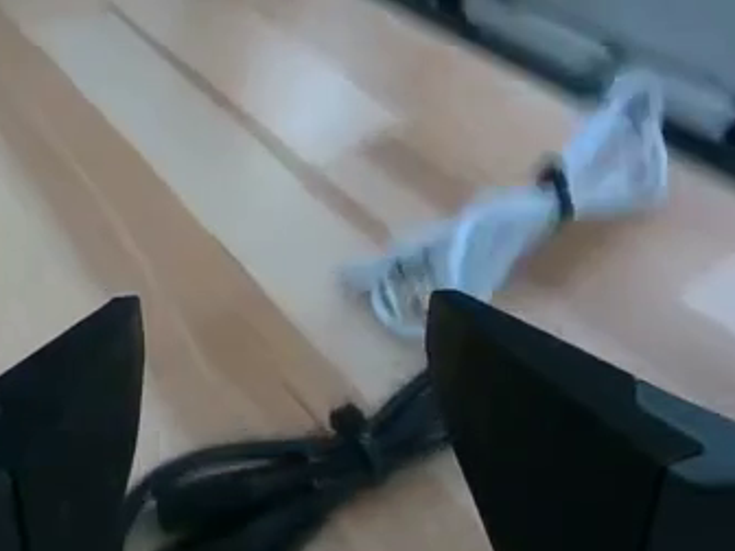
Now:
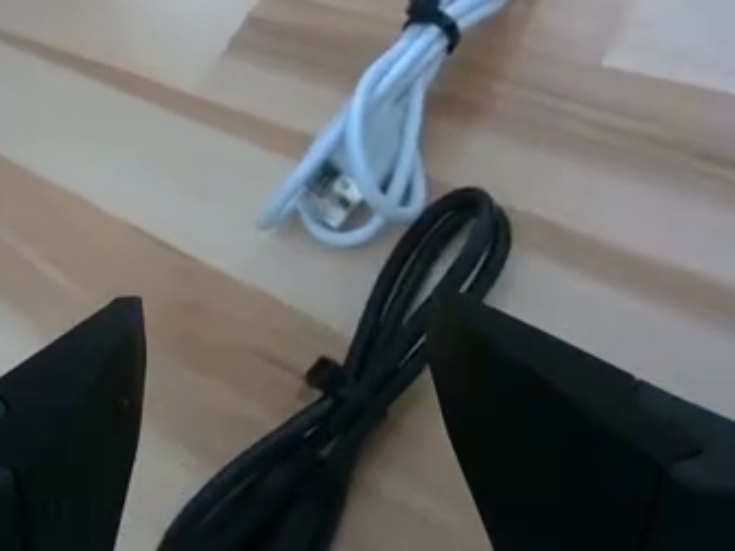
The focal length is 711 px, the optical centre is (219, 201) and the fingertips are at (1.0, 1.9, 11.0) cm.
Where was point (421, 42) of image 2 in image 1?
[541, 203]
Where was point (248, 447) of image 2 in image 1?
[247, 441]
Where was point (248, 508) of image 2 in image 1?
[228, 490]
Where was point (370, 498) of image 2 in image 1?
[335, 543]
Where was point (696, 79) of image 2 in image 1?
out of view
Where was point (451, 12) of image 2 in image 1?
[573, 197]
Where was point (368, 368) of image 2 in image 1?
[389, 430]
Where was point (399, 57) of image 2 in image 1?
[517, 206]
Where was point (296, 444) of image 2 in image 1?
[297, 461]
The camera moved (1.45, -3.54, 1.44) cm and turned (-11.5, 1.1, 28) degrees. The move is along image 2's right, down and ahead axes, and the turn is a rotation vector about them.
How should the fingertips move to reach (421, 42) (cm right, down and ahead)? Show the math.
In image 1: (541, 203)
Lens distortion: small
Corrected for the turn = (541, 203) rotated by (11.5, -1.1, -28) degrees = (465, -90)
Shift in y = -90 - 42 = -132 px
Pixels from centre = -90 - 201 = -291 px
Depth = (focal length · move down - pixels from centre · move ahead) / shift = (711 · (-3.54) - (-291) · 1.44) / (-132) = (-2516.94 - (-419.04)) / (-132) = -2097.9 / (-132) = 15.9 cm
Right of the camera = (x - centre x) · depth / focal length = (421 - 219) · 15.9 / 711 = 4.5 cm
Down from the camera = (y - centre y) · depth / focal length = (42 - 201) · 15.9 / 711 = -3.6 cm
Offset = (right, down, depth) - fingertips = (4.5, -3.6, 15.9) - (1.0, 1.9, 11.0) = (3.5, -5.5, 4.9) cm
Is that point where the fingertips would close? no
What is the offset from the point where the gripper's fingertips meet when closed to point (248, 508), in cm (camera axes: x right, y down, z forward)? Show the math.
In image 1: (228, 490)
Lens distortion: small
Corrected for the turn = (228, 490) rotated by (11.5, -1.1, -28) degrees = (309, 307)
Shift in y = 307 - 508 = -201 px
Pixels from centre = 307 - 201 = 106 px
Depth = (focal length · move down - pixels from centre · move ahead) / shift = (711 · (-3.54) - 106 · 1.44) / (-201) = (-2516.94 - 152.64) / (-201) = -2669.58 / (-201) = 13.3 cm
Right of the camera = (x - centre x) · depth / focal length = (248 - 219) · 13.3 / 711 = 0.5 cm
Down from the camera = (y - centre y) · depth / focal length = (508 - 201) · 13.3 / 711 = 5.7 cm
Offset = (right, down, depth) - fingertips = (0.5, 5.7, 13.3) - (1.0, 1.9, 11.0) = (-0.5, 3.8, 2.3) cm
Is that point where the fingertips would close? no
